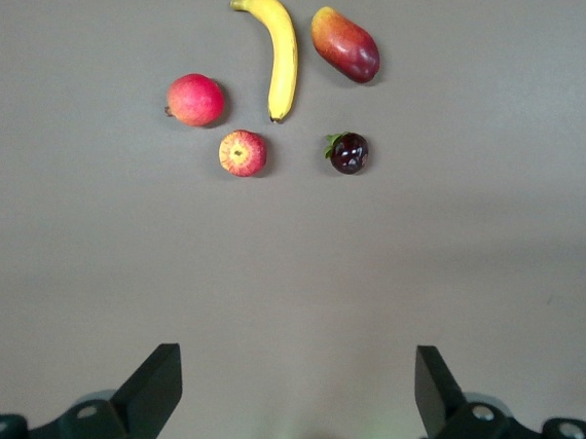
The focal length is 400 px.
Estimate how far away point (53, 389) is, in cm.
73.3
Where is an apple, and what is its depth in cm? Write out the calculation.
Pixel: (242, 154)
Endpoints: (219, 148), (265, 158)
Size in pixels = sqrt((265 - 219)^2 + (158 - 148)^2) = 47 px
Physical size ≈ 6.8 cm
Depth = focal length * physical size / size in pixels = 400 * 6.8 / 47 = 57.9 cm
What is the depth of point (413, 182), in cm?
63.0
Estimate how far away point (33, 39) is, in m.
0.628
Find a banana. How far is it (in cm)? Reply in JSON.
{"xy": [281, 50], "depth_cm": 57.0}
